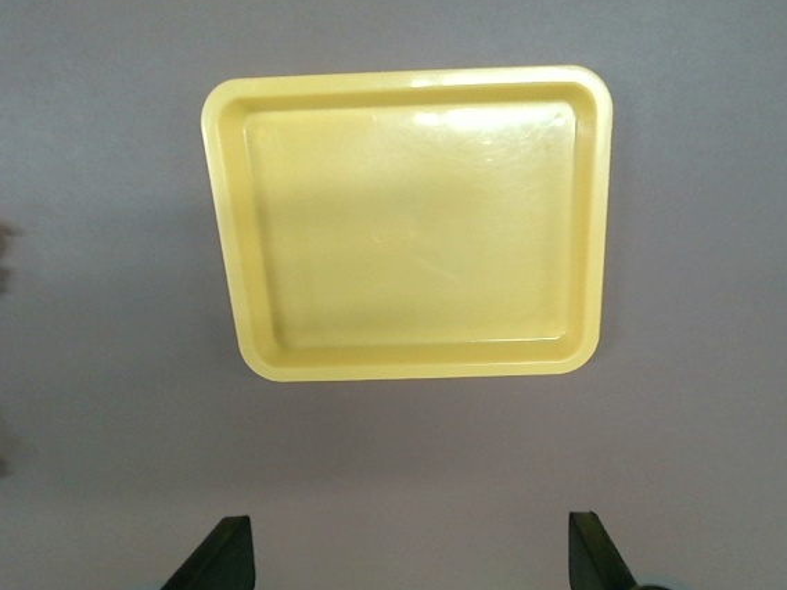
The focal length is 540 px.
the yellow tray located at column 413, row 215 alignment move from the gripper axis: 0.02 m left, 0.12 m up.
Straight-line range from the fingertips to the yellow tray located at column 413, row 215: 0.35 m.
